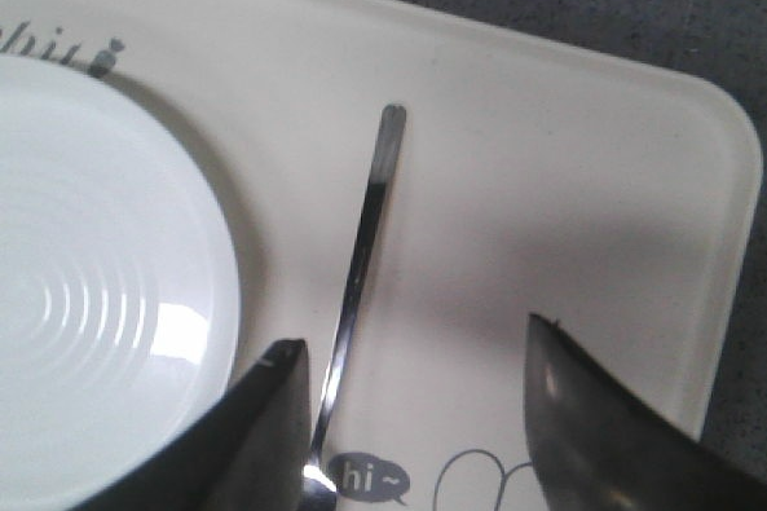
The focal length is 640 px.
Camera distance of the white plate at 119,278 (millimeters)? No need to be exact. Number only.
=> 239
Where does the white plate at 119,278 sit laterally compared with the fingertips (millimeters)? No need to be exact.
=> left 112
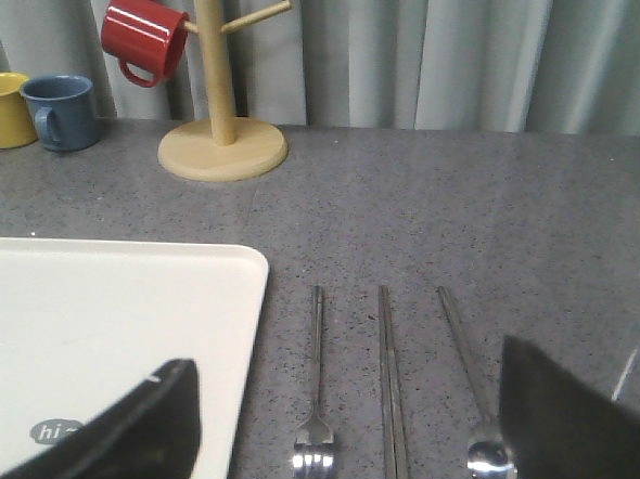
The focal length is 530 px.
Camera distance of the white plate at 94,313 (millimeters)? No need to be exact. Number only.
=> 415
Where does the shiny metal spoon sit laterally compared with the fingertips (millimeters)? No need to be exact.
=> right 85
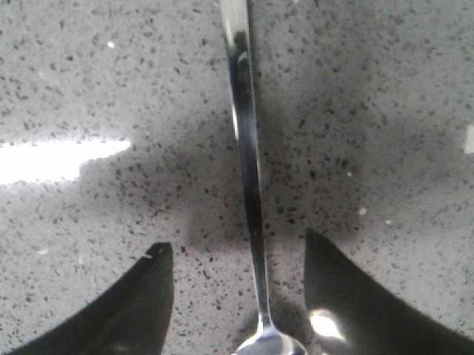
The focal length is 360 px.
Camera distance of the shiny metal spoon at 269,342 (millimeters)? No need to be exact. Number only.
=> 158
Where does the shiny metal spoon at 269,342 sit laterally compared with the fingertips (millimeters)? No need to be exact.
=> right 12
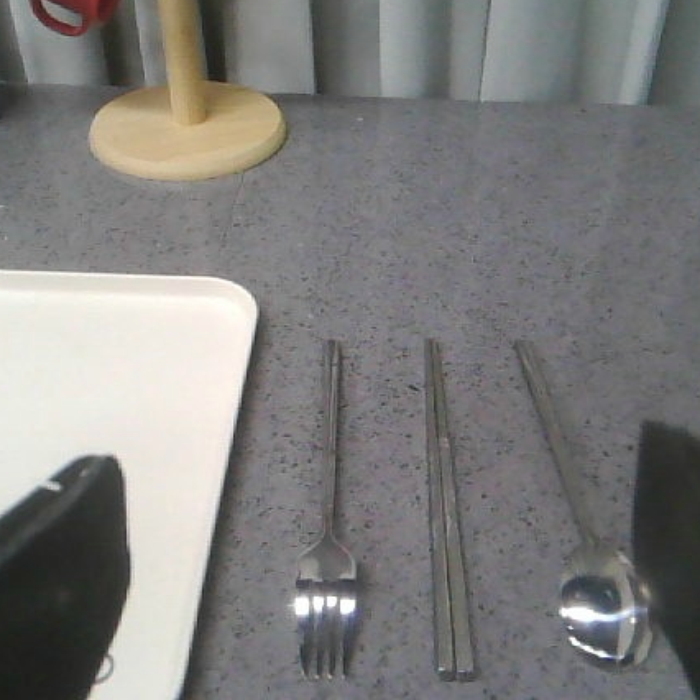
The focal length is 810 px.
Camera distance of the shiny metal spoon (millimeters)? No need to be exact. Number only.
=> 328
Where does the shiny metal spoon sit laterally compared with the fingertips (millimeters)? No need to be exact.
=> right 89
